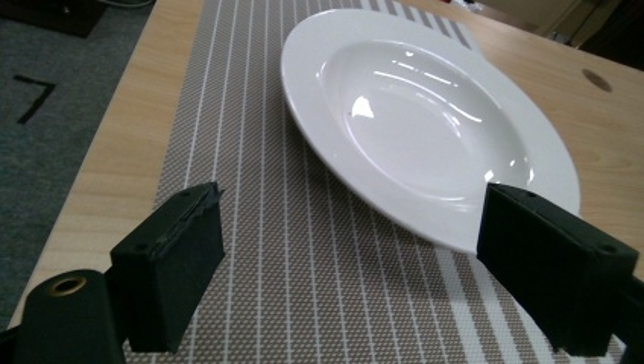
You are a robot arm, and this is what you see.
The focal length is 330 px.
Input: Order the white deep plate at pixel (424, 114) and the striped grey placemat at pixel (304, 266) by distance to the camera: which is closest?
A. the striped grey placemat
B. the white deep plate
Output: A
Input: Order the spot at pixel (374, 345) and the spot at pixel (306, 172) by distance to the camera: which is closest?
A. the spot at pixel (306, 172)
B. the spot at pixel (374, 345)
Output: B
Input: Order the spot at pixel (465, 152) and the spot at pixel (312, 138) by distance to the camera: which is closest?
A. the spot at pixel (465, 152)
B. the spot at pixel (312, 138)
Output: B
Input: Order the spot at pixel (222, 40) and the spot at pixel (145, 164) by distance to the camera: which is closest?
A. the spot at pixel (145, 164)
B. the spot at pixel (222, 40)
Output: A
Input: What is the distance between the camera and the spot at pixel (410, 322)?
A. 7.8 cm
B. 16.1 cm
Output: B
